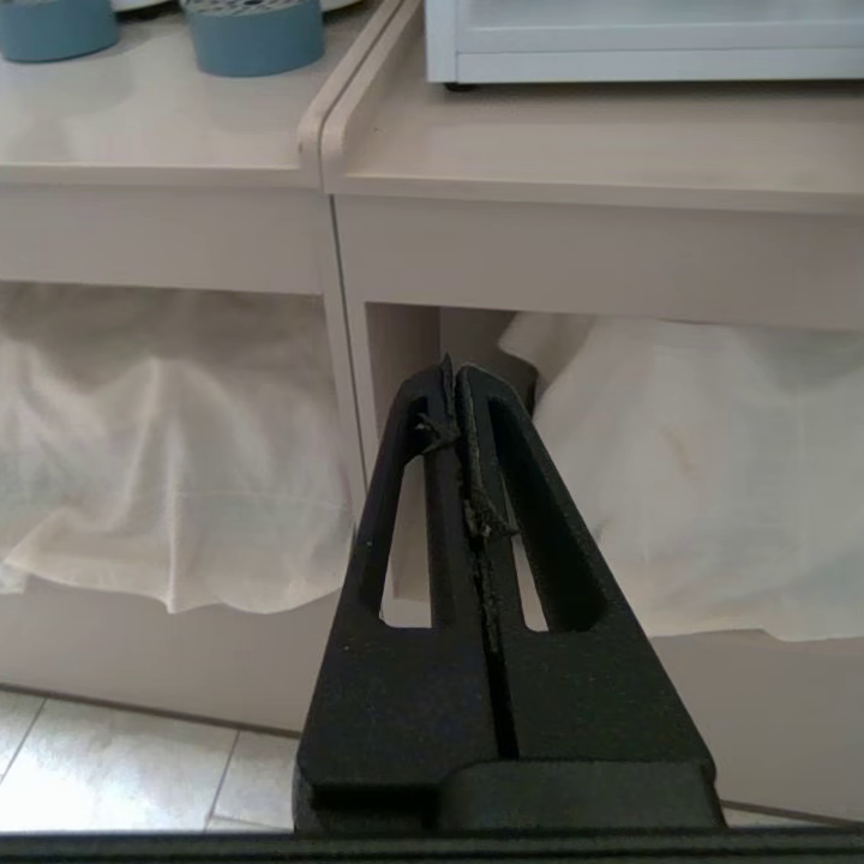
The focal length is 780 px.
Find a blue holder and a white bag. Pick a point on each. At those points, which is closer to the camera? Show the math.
Blue holder: pixel (259, 37), depth ≈ 64.9 cm
White bag: pixel (94, 439), depth ≈ 88.4 cm
Depths: 64.9 < 88.4
Closer: blue holder
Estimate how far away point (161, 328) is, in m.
0.857
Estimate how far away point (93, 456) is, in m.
0.898
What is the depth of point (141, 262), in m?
0.606
